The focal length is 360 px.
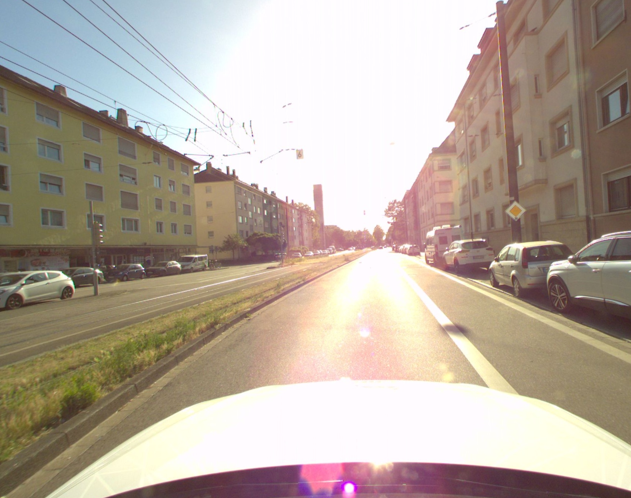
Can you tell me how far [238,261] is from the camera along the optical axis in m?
65.8

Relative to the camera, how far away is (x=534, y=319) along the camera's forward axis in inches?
264

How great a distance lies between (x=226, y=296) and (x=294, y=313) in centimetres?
486

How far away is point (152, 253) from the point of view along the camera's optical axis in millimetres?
44962

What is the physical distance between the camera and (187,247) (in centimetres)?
5277

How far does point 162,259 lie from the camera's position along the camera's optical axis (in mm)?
47628

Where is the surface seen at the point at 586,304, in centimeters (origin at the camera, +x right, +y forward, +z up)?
(510, 615, -103)

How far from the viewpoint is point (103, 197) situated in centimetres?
3812

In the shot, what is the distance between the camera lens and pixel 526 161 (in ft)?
56.2

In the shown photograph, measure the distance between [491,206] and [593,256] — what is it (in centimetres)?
2063

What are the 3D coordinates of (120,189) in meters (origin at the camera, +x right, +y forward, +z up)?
(-19.82, 40.51, 6.17)

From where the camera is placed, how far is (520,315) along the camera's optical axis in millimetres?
7011

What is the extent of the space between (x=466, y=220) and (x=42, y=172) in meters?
36.4

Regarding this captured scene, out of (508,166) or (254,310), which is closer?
(254,310)

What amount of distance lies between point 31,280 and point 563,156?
2308cm

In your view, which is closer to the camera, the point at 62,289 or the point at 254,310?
the point at 254,310

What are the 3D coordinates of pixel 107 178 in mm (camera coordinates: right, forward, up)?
(-20194, 38725, 6936)

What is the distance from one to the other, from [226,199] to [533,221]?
5950 centimetres

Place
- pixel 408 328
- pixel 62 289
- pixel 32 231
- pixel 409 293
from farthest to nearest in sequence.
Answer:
pixel 32 231, pixel 62 289, pixel 409 293, pixel 408 328

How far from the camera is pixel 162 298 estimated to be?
46.7 ft

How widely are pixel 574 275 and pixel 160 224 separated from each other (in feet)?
158

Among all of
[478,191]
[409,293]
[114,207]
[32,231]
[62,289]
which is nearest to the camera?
[409,293]

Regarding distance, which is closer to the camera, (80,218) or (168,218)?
(80,218)
